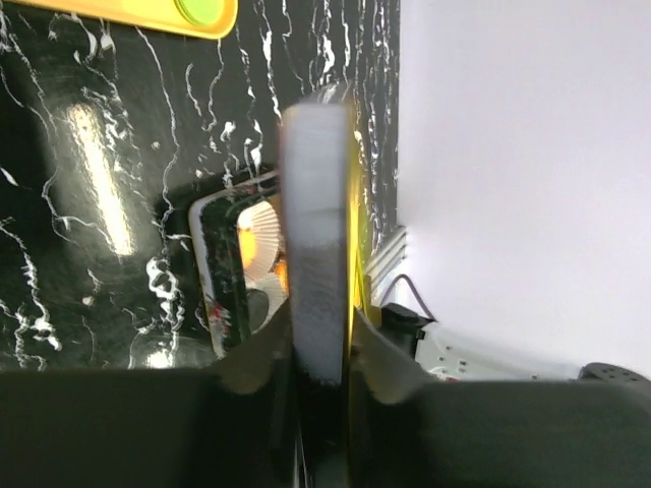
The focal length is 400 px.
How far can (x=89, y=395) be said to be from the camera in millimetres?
32

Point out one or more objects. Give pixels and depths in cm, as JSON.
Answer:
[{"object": "white cup", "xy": [267, 219], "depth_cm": 40.9}]

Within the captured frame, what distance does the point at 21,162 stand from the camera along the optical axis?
0.230 m

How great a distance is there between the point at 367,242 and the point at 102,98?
20.26 inches

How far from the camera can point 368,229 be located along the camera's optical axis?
71.3 centimetres

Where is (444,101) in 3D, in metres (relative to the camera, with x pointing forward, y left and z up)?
(0.735, -0.218, 0.273)

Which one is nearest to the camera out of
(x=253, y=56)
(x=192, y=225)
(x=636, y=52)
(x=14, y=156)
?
(x=14, y=156)

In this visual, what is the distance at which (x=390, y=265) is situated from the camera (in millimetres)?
846

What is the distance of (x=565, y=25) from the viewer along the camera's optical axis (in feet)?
1.995

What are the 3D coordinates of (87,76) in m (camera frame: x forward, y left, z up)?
(0.254, 0.155, 0.111)

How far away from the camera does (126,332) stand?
0.312 meters

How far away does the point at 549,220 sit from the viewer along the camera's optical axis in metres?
0.731

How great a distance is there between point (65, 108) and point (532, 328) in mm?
882

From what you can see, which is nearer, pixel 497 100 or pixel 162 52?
pixel 162 52

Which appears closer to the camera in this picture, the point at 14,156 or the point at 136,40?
the point at 14,156

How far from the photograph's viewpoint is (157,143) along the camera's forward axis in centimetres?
30.7

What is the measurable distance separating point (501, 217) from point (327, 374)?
2.525 ft

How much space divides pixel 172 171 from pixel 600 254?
734mm
